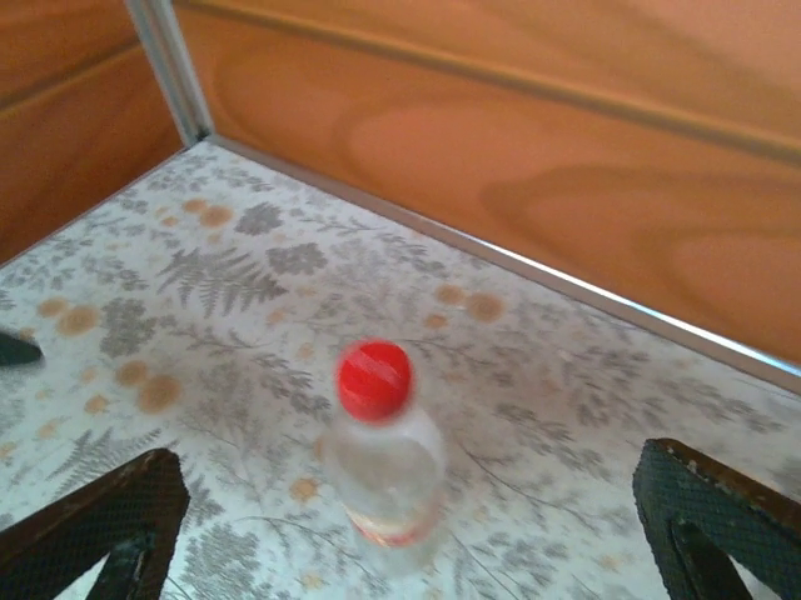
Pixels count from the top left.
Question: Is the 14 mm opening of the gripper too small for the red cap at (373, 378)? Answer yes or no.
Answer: yes

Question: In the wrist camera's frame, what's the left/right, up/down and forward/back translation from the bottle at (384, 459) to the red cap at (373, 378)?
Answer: left by 3 mm, up by 41 mm, back by 35 mm

